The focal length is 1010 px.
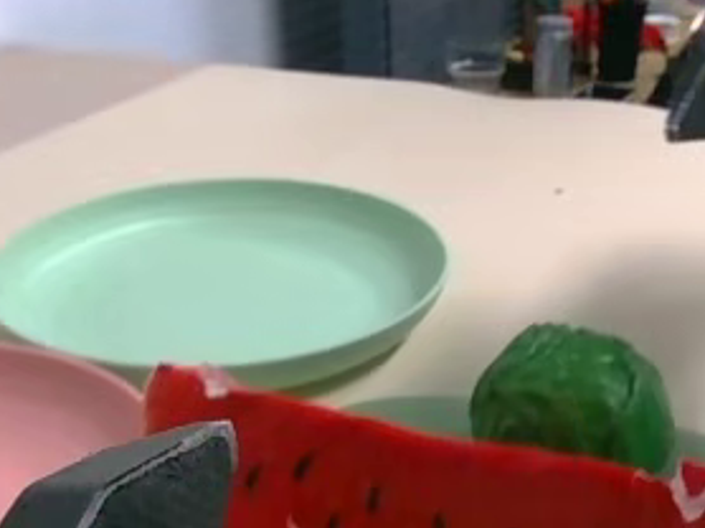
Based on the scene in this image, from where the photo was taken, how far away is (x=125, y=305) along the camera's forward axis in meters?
0.443

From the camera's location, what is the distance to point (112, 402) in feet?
1.118

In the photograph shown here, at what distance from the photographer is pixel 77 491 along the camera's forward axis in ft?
0.254

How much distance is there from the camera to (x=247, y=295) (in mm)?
453

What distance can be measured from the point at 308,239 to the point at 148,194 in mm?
84

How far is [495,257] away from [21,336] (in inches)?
8.77

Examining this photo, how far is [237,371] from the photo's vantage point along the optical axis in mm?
360

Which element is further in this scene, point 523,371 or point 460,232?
point 460,232

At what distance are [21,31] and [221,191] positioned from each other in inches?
19.98

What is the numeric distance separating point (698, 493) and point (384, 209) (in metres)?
0.332

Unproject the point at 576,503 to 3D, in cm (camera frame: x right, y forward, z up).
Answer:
(4.4, 19.1, -4.7)

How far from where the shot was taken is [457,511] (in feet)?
0.663

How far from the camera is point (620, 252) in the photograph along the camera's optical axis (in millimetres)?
495

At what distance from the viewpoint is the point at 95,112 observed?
2.492 feet

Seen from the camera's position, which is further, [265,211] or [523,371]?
[265,211]

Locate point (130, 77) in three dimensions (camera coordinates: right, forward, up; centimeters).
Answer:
(-17.4, 85.0, 14.7)

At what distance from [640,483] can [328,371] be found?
20.1 centimetres

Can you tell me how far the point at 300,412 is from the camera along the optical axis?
0.220 metres

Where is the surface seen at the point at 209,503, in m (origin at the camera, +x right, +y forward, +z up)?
(-0.013, 0.095, -0.023)

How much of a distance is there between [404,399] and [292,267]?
0.132m
